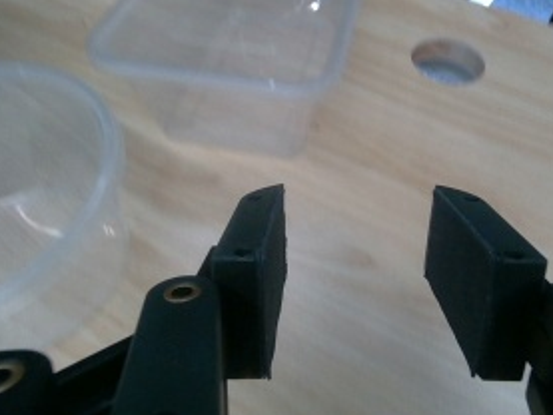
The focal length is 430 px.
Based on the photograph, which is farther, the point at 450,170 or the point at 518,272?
the point at 450,170

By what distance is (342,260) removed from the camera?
20.3cm

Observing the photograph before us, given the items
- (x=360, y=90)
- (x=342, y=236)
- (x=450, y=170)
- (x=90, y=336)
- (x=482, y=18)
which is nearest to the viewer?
(x=90, y=336)

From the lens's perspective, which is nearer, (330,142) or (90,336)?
(90,336)

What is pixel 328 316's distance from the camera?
0.616 feet

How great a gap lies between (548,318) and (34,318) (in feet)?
0.649

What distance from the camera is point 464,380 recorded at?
16.9 centimetres

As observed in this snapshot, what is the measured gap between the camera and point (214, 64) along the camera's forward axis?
29.0 centimetres

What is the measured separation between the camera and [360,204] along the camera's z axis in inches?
8.67

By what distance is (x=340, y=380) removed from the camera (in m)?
0.173

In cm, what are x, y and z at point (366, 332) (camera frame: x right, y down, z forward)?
(3.9, 5.3, 18.3)

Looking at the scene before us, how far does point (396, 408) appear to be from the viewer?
0.165m

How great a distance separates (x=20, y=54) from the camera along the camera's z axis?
0.302m

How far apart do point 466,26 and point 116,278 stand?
28.8 centimetres

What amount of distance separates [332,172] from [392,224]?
44 mm

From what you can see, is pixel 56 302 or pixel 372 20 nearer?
pixel 56 302

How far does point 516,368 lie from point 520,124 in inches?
8.60

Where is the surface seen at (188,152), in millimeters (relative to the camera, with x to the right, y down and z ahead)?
(-48, -31, 246)

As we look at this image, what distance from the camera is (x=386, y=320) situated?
0.607ft

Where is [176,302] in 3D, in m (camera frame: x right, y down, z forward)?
(-0.015, 0.015, 0.069)

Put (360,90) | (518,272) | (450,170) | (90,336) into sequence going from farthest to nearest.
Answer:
(360,90) → (450,170) → (90,336) → (518,272)

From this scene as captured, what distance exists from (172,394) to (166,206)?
0.180 metres

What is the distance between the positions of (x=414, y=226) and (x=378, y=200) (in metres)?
0.023
